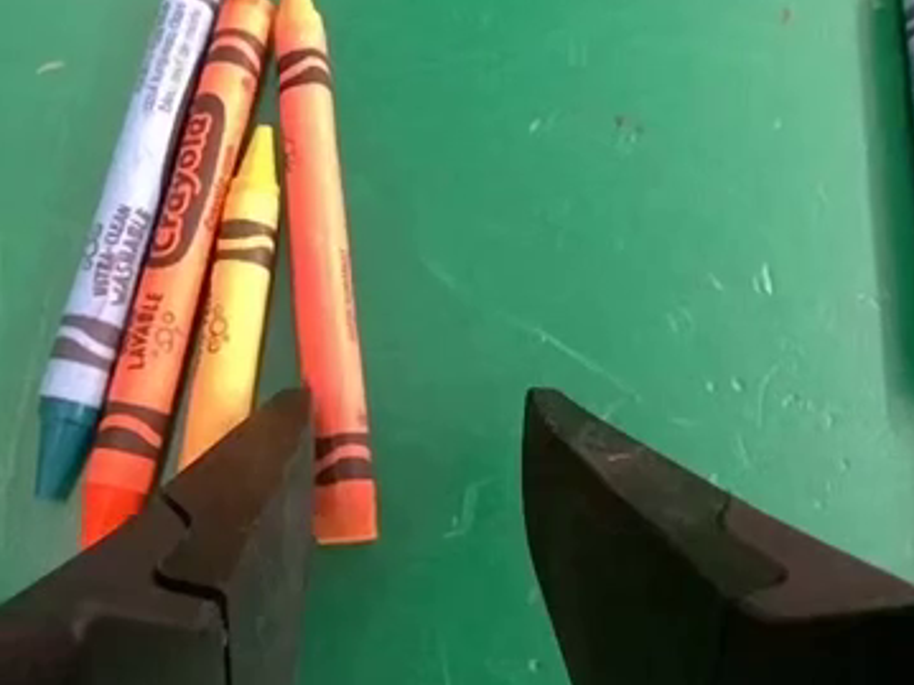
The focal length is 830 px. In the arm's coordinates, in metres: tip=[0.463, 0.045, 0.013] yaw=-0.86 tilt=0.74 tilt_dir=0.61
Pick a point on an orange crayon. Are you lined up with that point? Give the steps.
Orange crayon: at (319, 235)
Going straight down, the gripper lands at: (422, 451)
Error right in the image ~ -0.016 m
Error up in the image ~ 0.030 m
Image right, in the arm's axes = (cos(yaw), sin(yaw)) = (cos(-0.86), sin(-0.86)) = (0.652, -0.758)
Image up, in the arm's axes = (-sin(yaw), cos(yaw)) = (0.758, 0.652)
Move = error right * image right + error up * image up = -0.016 * (0.652, -0.758) + 0.030 * (0.758, 0.652) = (0.012, 0.032) m
Goal = tip + move = (0.463, 0.045) + (0.012, 0.032) = (0.475, 0.077) m
Length of the move = sqrt(0.012**2 + 0.032**2) = 0.034 m
Lined up (within 0.02 m)? 0.034 >= 0.02, so no
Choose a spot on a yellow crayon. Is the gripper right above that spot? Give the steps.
Yellow crayon: at (245, 248)
Going straight down, the gripper lands at: (422, 451)
Error right in the image ~ -0.027 m
Error up in the image ~ 0.027 m
Image right, in the arm's axes = (cos(yaw), sin(yaw)) = (cos(-0.86), sin(-0.86)) = (0.652, -0.758)
Image up, in the arm's axes = (-sin(yaw), cos(yaw)) = (0.758, 0.652)
Move = error right * image right + error up * image up = -0.027 * (0.652, -0.758) + 0.027 * (0.758, 0.652) = (0.003, 0.038) m
Goal = tip + move = (0.463, 0.045) + (0.003, 0.038) = (0.466, 0.083) m
Length of the move = sqrt(0.003**2 + 0.038**2) = 0.038 m
Lined up (within 0.02 m)? 0.038 >= 0.02, so no
